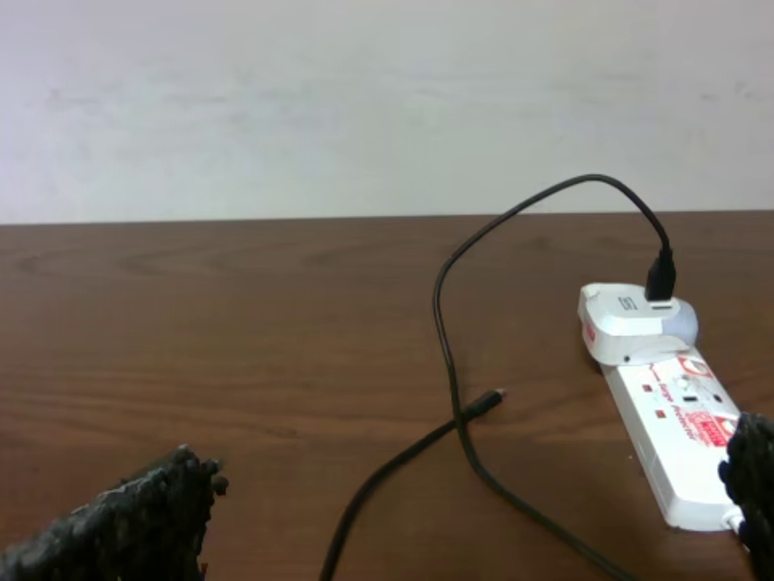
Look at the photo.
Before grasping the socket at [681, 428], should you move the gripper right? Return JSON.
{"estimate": true}
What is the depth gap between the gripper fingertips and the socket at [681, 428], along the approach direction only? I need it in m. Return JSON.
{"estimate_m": 0.159}
